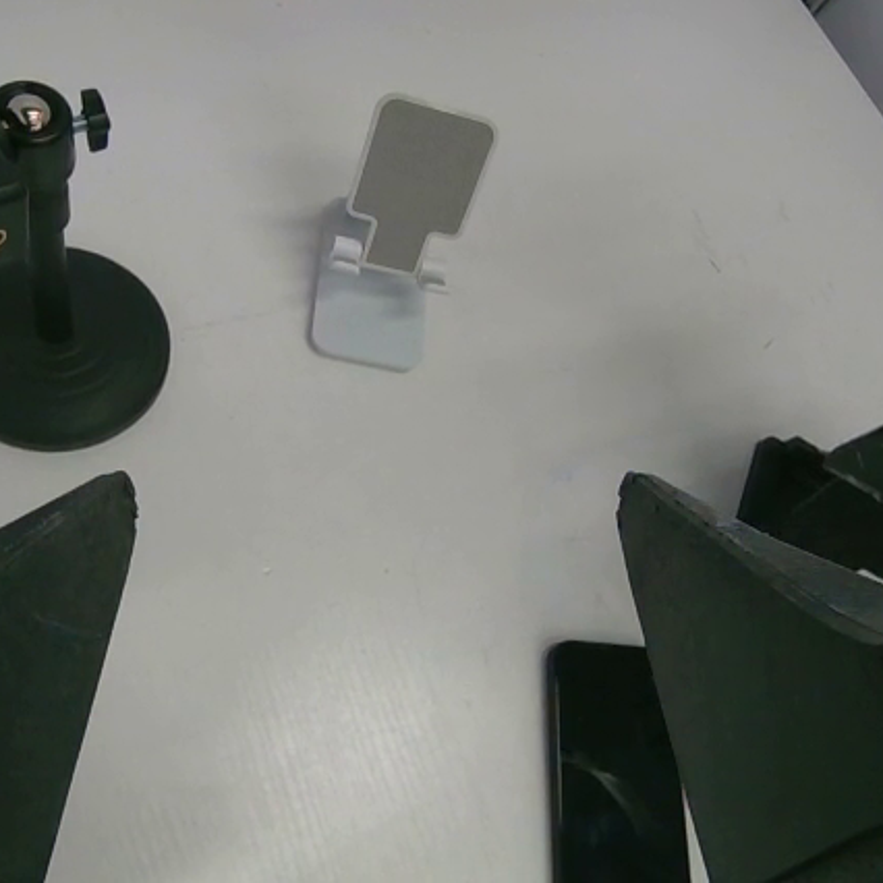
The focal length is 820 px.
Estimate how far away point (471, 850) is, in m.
0.377
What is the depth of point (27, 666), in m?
0.106
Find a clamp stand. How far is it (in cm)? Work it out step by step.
Location: (423, 166)
Edges: (352, 361), (434, 109)
Size in the image = sqrt((434 - 352)^2 + (361 - 109)^2) = 265 px
Real size: about 14.4 cm
Depth = focal length * real size / size in the image = 820 * 14.4 / 265 = 44.6 cm
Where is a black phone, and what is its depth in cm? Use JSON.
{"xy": [616, 788], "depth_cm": 40.3}
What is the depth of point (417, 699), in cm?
39.8
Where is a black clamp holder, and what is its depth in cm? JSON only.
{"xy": [50, 343], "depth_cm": 39.5}
